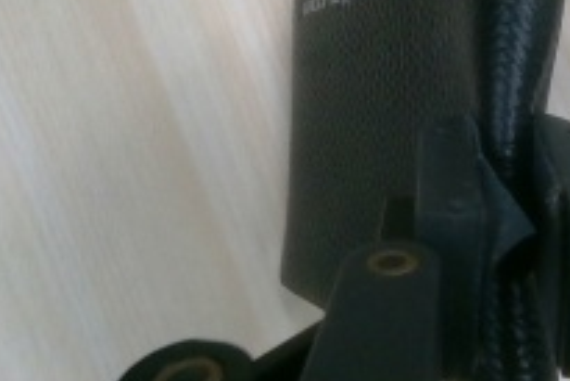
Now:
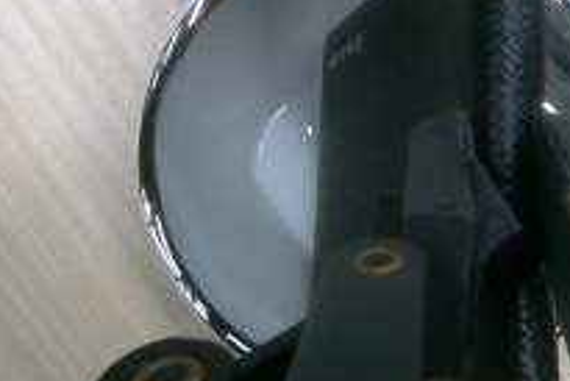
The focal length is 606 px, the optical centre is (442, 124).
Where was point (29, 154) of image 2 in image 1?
hidden
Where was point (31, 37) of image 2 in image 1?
out of view
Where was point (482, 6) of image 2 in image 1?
moved
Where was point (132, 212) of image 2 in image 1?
out of view
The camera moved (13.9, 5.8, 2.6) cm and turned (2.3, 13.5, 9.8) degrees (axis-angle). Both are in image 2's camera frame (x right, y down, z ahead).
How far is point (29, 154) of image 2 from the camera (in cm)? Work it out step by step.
Same point in image 1: hidden, so can't triangulate
Depth by eye ≈ 19.6 cm
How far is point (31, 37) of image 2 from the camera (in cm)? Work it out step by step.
Same point in image 1: out of view, so can't triangulate
Depth by eye ≈ 20.2 cm
